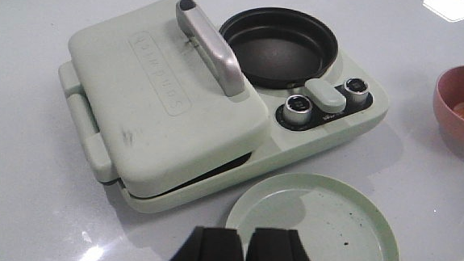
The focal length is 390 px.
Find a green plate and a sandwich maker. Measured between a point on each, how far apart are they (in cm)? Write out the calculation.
Green plate: pixel (347, 237), depth ~ 44.5 cm
Sandwich maker: pixel (182, 114), depth ~ 40.9 cm
Gap in the image plane ~ 22.3 cm
Depth gap = 44.5 - 40.9 = 3.6 cm
Distance = sqrt(gap in the image plane**2 + depth gap**2) = sqrt(22.3**2 + 3.6**2) = 22.6 cm
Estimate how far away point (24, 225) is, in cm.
44.2
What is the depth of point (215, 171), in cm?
42.3
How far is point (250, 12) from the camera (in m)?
0.594
